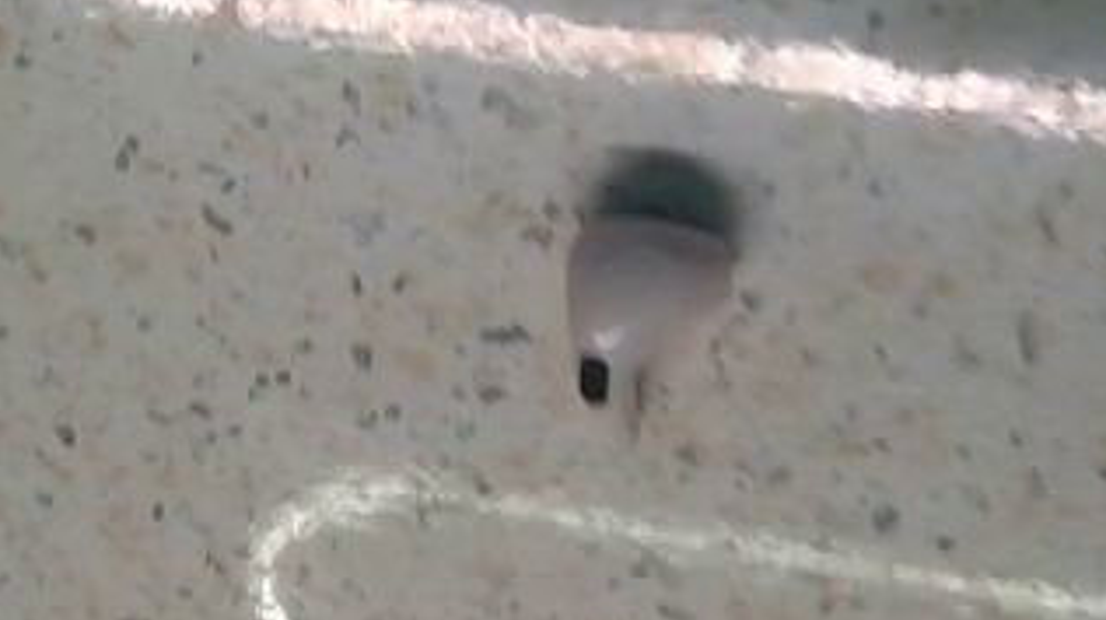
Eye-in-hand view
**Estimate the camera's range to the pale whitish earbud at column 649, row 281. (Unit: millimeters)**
130 mm

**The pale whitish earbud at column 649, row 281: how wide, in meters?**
0.014 m

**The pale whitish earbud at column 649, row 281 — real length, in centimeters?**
1.9 cm

